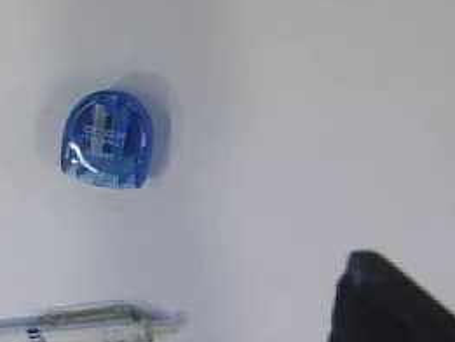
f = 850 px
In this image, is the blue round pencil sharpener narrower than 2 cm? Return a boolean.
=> false
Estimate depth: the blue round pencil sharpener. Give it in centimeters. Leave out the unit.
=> 34.9
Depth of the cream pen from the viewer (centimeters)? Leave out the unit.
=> 36.3
